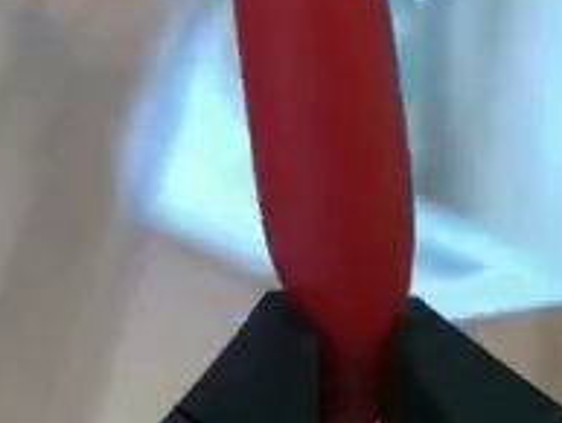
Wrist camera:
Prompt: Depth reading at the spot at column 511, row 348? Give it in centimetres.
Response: 33.4 cm

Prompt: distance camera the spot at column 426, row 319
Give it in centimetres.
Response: 9.8 cm

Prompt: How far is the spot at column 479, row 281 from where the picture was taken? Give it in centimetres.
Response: 25.2 cm

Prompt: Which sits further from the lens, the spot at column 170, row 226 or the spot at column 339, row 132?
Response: the spot at column 170, row 226

